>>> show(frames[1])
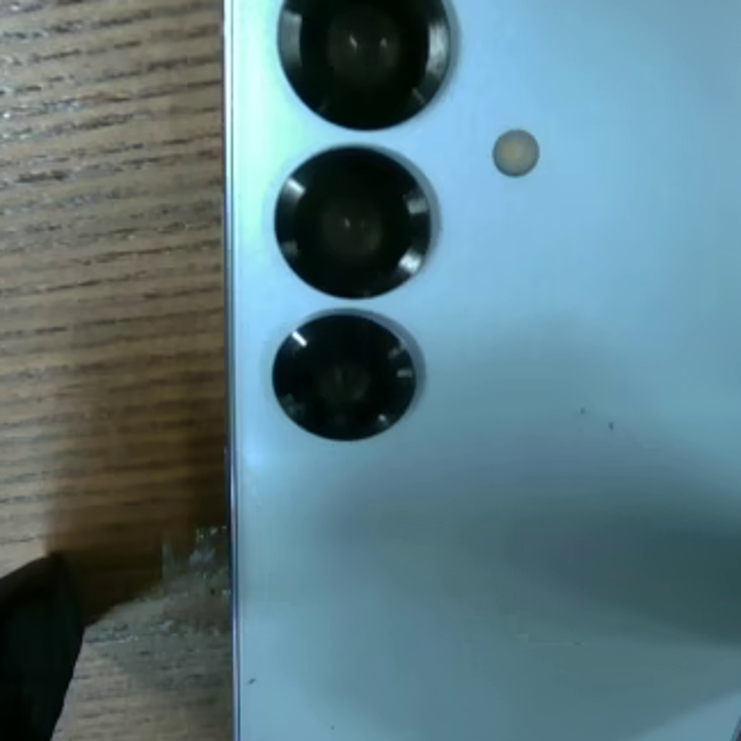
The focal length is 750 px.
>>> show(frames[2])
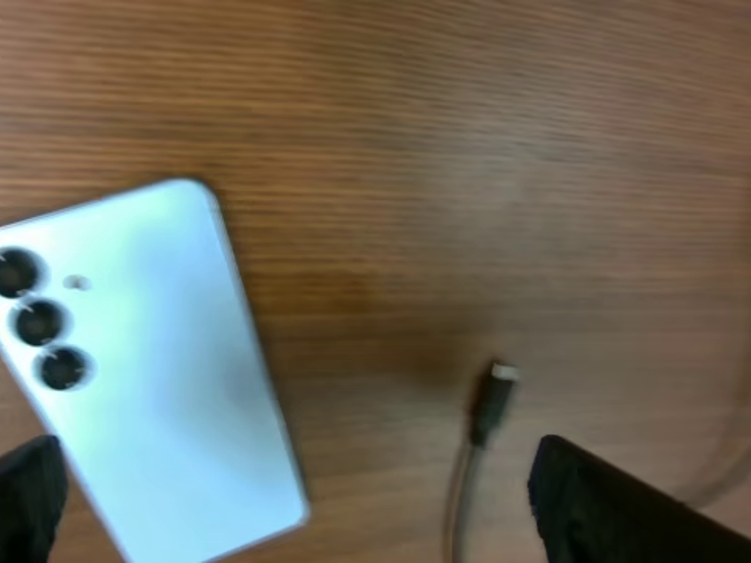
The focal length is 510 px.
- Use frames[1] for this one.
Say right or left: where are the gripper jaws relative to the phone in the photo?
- left
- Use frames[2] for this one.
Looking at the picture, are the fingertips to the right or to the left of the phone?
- right
